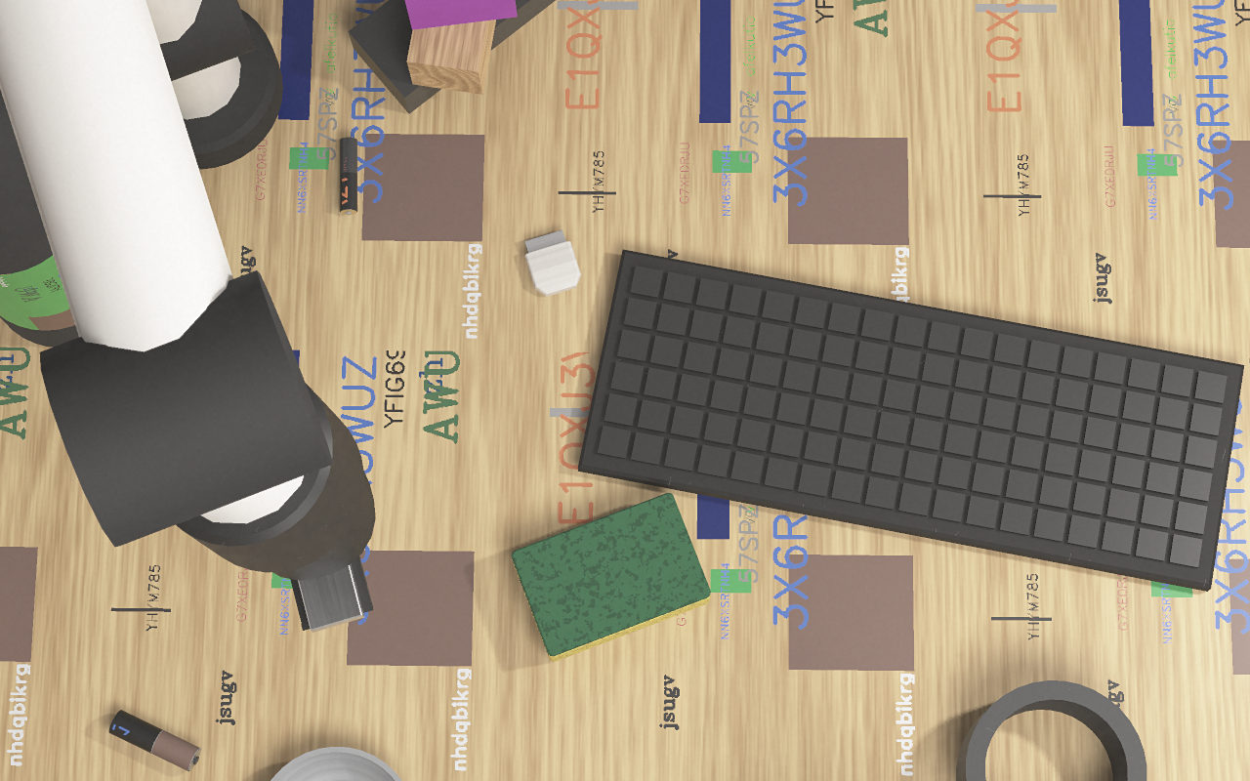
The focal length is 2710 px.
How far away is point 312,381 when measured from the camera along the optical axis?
154.5 cm

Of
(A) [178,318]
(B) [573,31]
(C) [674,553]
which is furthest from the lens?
(B) [573,31]

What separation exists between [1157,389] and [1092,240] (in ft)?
0.32

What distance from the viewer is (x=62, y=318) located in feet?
4.91

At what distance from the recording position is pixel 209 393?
2.973 ft

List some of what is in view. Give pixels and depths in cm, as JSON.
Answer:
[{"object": "battery", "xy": [154, 740], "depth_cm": 148.5}, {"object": "sponge", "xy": [611, 577], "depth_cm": 148.8}]

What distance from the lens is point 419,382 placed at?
154.4 centimetres

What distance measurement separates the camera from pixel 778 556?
59.78 inches

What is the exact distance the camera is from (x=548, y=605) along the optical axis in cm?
148.4

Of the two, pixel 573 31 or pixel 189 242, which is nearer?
pixel 189 242

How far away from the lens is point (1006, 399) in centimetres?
152.3

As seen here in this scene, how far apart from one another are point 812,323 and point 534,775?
0.30 meters

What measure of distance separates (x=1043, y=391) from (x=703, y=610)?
22.7 cm

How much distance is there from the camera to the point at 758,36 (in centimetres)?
158.9

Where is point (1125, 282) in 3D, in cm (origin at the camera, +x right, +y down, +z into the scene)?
(28.7, -6.2, 155.2)

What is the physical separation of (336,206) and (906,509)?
0.37 meters

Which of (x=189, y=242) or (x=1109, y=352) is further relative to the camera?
(x=1109, y=352)

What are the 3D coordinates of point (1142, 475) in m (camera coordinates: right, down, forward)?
(0.288, 0.048, 1.509)
